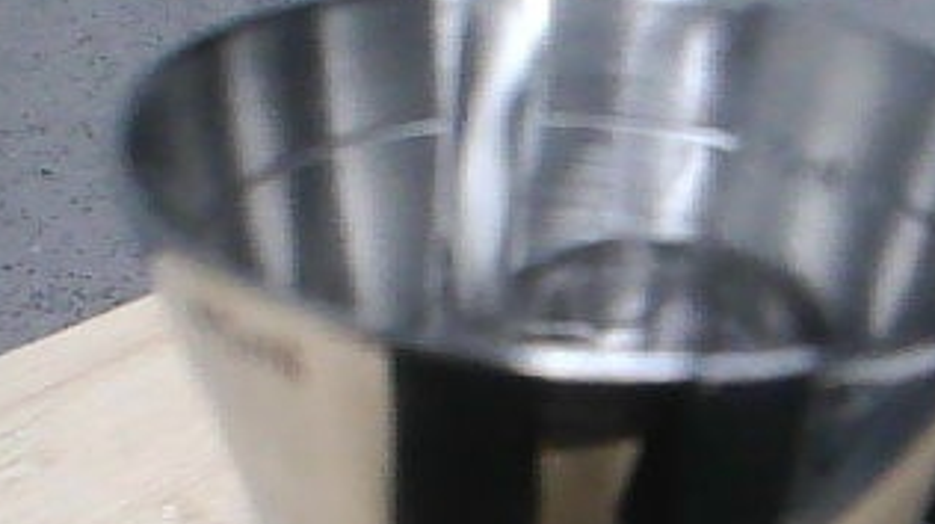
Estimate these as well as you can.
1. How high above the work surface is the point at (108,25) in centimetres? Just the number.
0.0
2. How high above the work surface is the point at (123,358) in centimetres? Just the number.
1.8
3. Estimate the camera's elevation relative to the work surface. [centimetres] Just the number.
19.1
